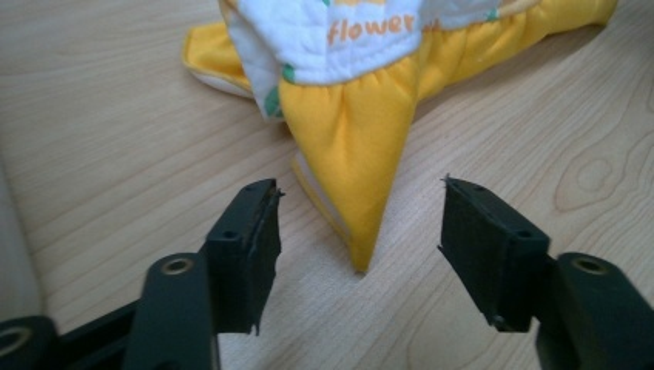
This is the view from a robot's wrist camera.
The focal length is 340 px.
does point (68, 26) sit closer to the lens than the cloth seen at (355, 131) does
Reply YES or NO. NO
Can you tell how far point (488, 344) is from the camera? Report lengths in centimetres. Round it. Its depth is about 12 centimetres.
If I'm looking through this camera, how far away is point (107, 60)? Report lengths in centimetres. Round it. Depth: 18 centimetres.
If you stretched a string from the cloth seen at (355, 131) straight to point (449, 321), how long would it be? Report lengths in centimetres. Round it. The distance is about 8 centimetres.
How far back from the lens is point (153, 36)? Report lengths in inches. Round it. Somewhere near 8 inches.
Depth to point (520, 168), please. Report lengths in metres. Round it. Depth: 0.16 metres.
